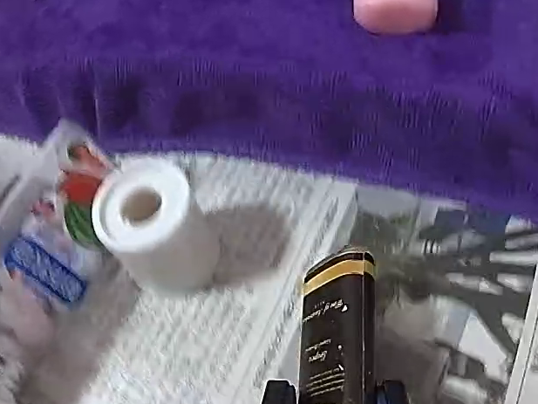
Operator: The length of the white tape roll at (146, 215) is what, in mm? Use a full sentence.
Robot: Measured along its longest side, the white tape roll at (146, 215) is about 40 mm.
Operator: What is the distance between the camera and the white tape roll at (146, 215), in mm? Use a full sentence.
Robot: Relative to the camera, the white tape roll at (146, 215) sits at a depth of 141 mm.
